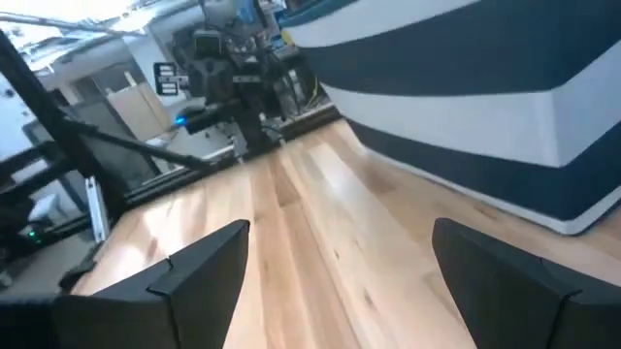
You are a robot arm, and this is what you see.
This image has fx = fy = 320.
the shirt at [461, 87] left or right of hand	right
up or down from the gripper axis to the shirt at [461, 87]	up
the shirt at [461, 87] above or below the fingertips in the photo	above
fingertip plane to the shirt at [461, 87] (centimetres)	15
